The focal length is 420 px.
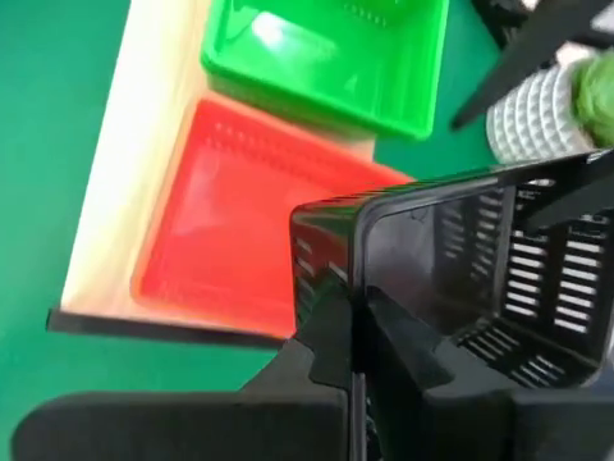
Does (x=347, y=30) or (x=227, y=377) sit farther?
(x=227, y=377)

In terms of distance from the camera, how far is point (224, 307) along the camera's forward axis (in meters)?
0.242

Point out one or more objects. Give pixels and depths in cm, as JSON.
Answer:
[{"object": "orange-red basket", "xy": [239, 219], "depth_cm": 27.9}, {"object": "green basket", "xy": [333, 58], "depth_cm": 32.0}, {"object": "black basket", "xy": [505, 288], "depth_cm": 19.6}]

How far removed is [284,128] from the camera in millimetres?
238

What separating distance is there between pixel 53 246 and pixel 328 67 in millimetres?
283

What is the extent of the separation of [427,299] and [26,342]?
1.146 ft

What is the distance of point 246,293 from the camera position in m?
0.275

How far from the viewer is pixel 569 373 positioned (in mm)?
168

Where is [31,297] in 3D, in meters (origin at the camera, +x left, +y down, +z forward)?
(0.239, 0.058, 0.360)

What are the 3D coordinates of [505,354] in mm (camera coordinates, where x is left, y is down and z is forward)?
(-90, 56, 183)

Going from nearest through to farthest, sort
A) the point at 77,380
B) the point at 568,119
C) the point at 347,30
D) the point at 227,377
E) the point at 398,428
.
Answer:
the point at 398,428 → the point at 347,30 → the point at 77,380 → the point at 227,377 → the point at 568,119

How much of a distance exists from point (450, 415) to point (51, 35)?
1.488 ft

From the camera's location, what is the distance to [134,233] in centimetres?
26.0

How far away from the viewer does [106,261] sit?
0.831 feet

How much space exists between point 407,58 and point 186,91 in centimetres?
16.0

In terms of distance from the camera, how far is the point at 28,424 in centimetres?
3.5

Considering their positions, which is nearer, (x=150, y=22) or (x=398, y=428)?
(x=398, y=428)

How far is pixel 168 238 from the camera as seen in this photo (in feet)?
0.832
